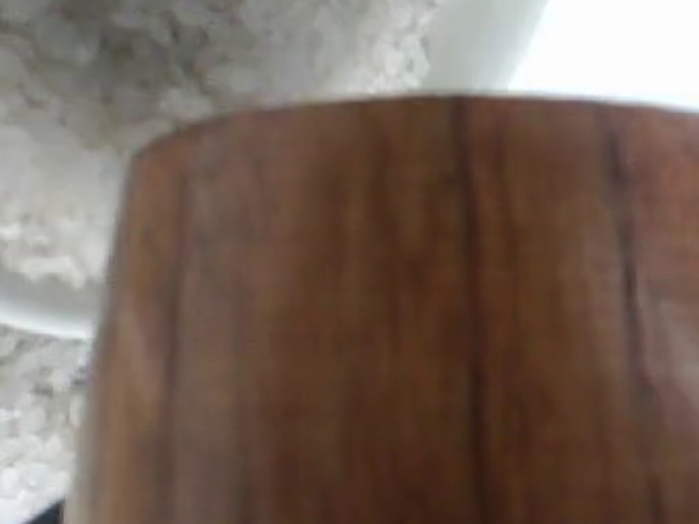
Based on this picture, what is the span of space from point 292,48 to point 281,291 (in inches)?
3.85

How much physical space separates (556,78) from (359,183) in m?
0.217

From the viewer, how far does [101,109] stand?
149mm

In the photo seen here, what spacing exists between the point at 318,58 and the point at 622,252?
10.4cm

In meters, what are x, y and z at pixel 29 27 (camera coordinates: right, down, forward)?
(-0.040, -0.030, 0.137)

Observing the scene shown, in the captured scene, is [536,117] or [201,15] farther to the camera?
[201,15]

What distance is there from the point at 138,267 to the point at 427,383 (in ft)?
0.091

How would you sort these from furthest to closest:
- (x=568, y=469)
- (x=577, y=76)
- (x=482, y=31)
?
1. (x=577, y=76)
2. (x=482, y=31)
3. (x=568, y=469)

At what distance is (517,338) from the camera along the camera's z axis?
0.071m

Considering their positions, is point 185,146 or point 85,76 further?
point 85,76

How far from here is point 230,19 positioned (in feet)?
0.510

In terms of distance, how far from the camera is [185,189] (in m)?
0.083

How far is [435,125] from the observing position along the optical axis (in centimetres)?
7.6

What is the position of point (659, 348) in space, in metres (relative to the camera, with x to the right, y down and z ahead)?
(0.023, 0.006, 0.073)

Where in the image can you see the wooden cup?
(460, 475)

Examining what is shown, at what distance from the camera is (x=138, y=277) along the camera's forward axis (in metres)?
0.084

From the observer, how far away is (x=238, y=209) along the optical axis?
79mm

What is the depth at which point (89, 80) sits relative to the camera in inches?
5.73
